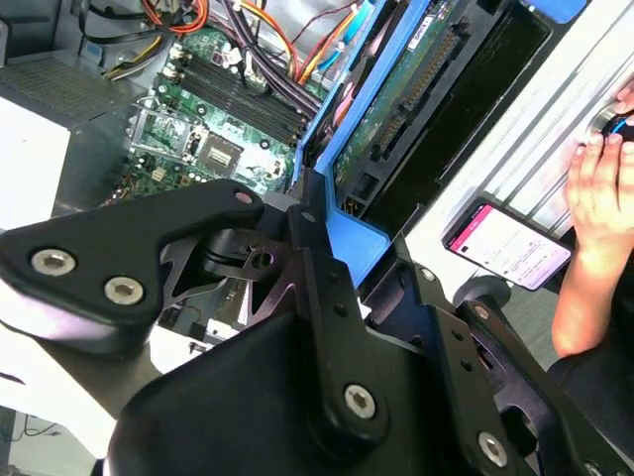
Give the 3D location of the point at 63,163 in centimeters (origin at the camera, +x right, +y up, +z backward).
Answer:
(-19.4, 5.6, -29.9)

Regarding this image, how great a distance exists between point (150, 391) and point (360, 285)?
0.297 feet

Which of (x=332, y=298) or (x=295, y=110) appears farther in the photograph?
(x=295, y=110)

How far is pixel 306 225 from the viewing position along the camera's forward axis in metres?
0.112

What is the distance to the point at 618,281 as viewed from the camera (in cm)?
53.7

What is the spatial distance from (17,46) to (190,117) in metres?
0.155

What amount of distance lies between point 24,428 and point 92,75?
2243 mm

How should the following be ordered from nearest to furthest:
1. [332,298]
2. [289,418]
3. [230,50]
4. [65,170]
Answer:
[289,418]
[332,298]
[65,170]
[230,50]

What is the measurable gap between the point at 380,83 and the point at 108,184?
393 millimetres

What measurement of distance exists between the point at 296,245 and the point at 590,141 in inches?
17.79

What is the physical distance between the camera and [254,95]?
1.314 ft

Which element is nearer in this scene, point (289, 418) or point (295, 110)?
point (289, 418)

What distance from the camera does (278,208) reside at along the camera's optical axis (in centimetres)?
12.1

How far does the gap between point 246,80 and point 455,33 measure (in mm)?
307

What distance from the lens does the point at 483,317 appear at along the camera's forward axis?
0.117 meters

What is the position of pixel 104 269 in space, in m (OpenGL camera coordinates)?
(-0.037, -0.006, -0.068)

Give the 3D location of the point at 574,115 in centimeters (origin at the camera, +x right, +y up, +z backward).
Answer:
(28.5, 13.3, -42.9)

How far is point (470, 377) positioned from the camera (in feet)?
0.273

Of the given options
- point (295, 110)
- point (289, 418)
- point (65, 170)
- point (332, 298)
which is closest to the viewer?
point (289, 418)

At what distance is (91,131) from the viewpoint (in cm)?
32.2

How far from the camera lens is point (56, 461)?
6.661 feet

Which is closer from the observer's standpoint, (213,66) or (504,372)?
(504,372)

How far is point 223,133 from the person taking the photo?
0.426 meters
